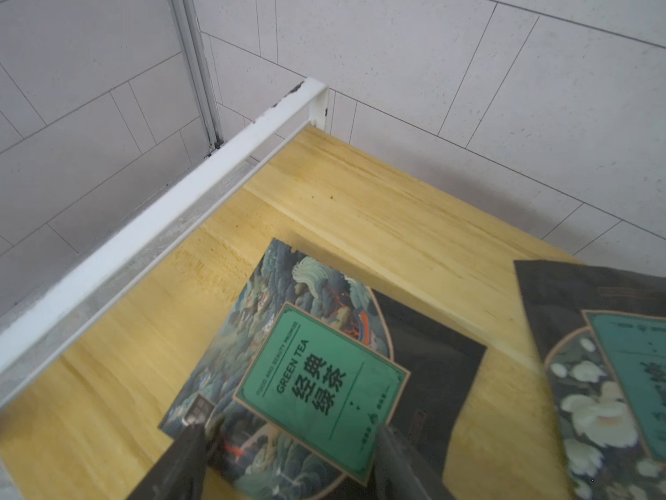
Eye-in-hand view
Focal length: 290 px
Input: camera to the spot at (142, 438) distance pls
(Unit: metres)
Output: ~0.088 metres
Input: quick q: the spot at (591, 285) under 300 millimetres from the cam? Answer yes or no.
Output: yes
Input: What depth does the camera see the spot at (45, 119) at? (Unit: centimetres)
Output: ~40.0 centimetres
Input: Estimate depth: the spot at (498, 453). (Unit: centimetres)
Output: ~10.2 centimetres
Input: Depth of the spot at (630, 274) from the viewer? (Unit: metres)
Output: ~0.141 metres
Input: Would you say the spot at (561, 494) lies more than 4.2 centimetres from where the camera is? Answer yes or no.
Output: yes
